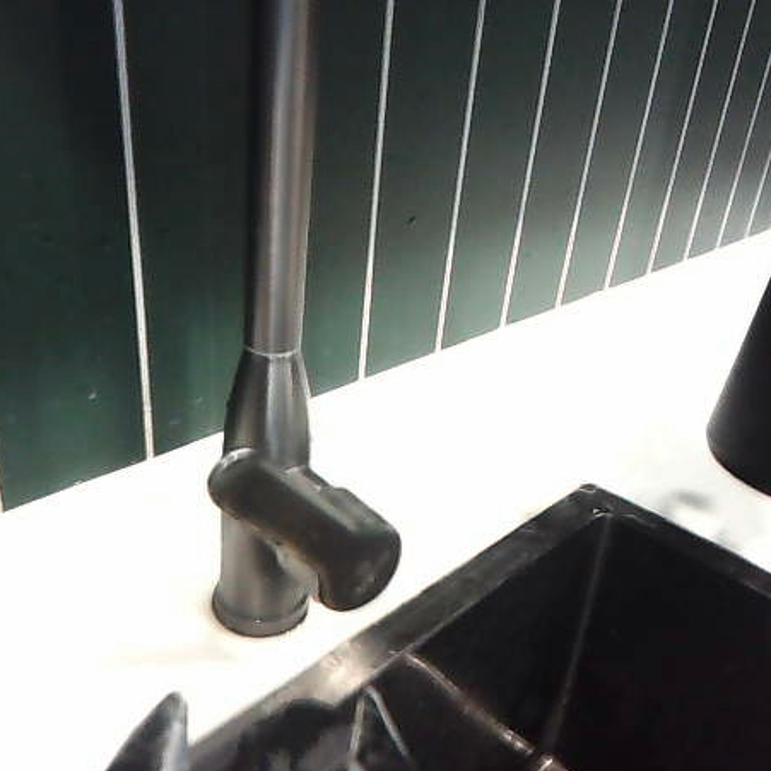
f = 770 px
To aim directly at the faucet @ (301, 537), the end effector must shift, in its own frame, down.
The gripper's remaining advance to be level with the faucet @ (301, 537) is 15.6cm.
